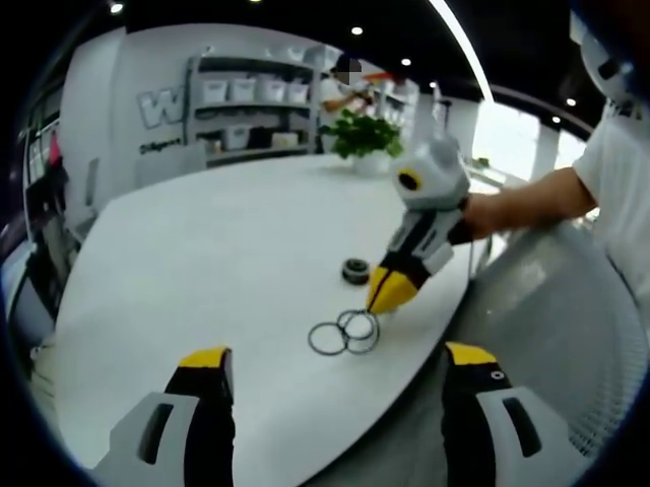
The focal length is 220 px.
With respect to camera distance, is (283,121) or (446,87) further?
(446,87)

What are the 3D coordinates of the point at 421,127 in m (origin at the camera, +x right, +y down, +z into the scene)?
(2.110, -2.881, 4.177)

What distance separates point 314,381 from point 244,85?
2.373 meters

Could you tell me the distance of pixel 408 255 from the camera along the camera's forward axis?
0.212 m

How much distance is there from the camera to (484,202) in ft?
0.679

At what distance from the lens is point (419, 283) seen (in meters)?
0.192

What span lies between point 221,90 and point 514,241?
7.633ft

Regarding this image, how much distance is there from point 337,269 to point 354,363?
6.25 inches

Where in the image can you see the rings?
(346,334)

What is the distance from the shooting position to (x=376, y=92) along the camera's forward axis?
288.6cm

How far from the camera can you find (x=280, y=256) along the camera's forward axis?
350 mm

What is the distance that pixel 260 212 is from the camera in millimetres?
495

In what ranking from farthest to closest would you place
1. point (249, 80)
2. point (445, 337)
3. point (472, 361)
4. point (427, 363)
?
point (249, 80)
point (445, 337)
point (427, 363)
point (472, 361)

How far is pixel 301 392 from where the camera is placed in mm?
166

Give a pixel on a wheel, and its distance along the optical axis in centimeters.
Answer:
(355, 269), 30.3 centimeters

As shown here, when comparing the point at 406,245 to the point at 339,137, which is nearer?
the point at 406,245

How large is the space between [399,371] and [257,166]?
1.067 meters

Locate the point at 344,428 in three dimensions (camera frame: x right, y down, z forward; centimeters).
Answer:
(1.1, 15.2, 13.8)

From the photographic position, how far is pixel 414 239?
0.724 ft
